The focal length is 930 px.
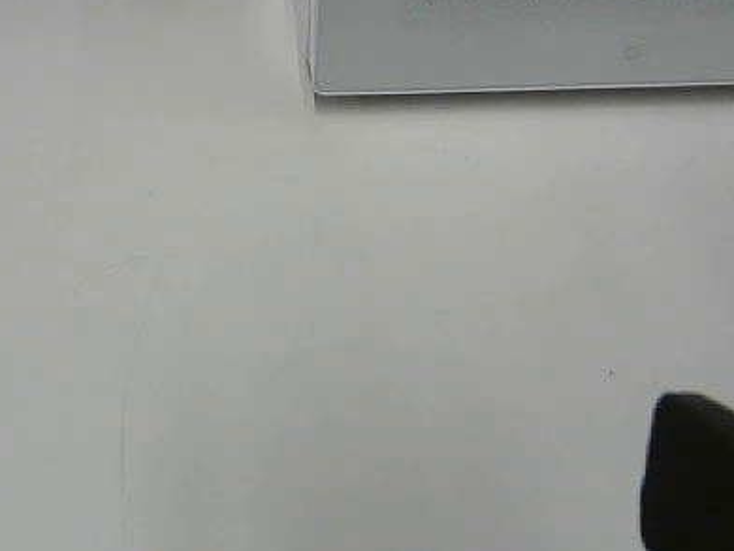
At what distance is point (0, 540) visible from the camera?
0.365m

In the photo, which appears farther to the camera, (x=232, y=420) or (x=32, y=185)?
(x=32, y=185)

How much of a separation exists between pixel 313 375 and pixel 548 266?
0.136m

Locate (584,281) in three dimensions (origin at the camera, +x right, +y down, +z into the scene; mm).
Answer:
(107, 3, 472)

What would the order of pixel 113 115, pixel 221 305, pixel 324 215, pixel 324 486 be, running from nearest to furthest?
pixel 324 486, pixel 221 305, pixel 324 215, pixel 113 115

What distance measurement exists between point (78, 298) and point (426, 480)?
189 mm

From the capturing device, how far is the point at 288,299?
0.454 meters

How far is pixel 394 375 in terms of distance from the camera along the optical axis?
16.92 inches

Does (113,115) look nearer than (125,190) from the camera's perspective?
No

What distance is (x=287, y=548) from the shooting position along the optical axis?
1.224 feet

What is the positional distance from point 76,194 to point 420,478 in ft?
0.788

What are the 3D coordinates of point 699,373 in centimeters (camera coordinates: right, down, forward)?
(15.0, 4.4, 44.1)

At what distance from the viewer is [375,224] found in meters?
0.490

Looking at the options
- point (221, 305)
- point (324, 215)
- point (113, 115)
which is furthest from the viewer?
point (113, 115)

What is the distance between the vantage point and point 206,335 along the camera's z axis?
437 mm

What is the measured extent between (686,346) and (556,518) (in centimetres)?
11.4

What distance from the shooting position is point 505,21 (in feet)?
1.664

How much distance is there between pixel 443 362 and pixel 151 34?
0.299 m

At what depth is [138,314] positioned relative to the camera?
1.449ft

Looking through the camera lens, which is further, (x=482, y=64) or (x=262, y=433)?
(x=482, y=64)

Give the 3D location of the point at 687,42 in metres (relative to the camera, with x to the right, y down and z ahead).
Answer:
(0.176, -0.129, 0.533)

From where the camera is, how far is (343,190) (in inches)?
19.86

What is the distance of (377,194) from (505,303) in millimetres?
94
